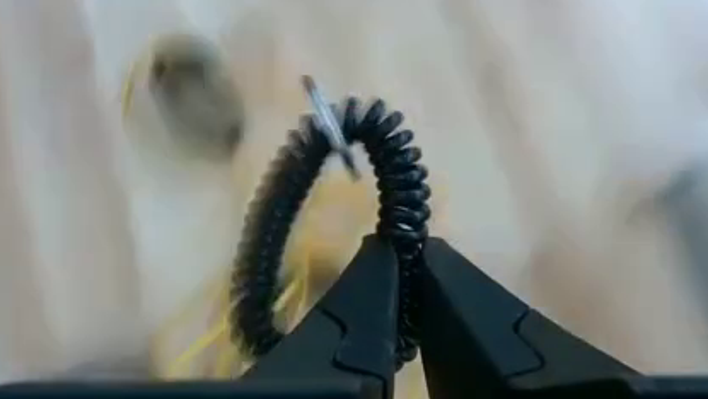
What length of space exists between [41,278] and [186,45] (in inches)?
5.30

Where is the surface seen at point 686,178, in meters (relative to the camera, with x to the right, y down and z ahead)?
(0.178, -0.011, 0.292)

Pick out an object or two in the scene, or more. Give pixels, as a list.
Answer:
- black coiled ring (335, 195)

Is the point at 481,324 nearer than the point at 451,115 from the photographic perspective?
Yes

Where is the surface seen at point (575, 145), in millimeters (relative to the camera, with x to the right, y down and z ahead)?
(118, -29, 292)

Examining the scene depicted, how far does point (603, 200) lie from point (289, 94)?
173mm

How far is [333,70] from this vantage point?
0.291 metres

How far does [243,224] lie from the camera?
0.275m

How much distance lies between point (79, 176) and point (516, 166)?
220 mm

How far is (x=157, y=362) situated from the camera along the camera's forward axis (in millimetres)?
264

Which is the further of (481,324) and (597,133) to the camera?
(597,133)

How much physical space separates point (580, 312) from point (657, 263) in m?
0.049

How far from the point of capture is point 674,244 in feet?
0.936

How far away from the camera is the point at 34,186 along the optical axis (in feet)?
0.898

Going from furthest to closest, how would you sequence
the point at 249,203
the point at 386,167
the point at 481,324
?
the point at 249,203 > the point at 386,167 > the point at 481,324

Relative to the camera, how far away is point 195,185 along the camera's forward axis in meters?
0.278

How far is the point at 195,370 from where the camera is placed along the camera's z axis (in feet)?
0.864

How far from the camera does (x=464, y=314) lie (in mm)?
73
